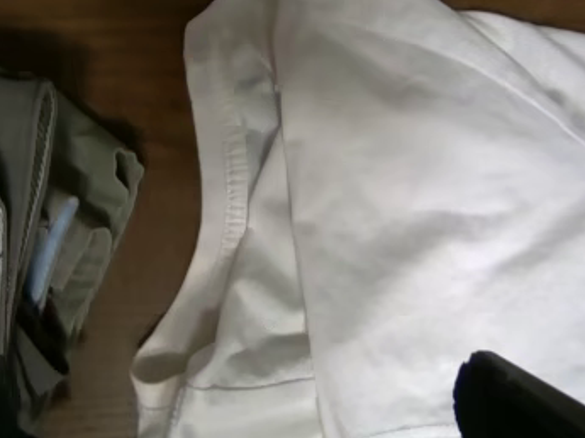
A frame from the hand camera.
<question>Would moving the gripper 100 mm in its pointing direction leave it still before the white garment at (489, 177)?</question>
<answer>Yep.</answer>
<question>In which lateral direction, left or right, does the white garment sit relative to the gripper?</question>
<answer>Right.</answer>
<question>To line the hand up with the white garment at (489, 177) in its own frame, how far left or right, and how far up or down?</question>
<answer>114 mm to the right, 34 mm down.</answer>
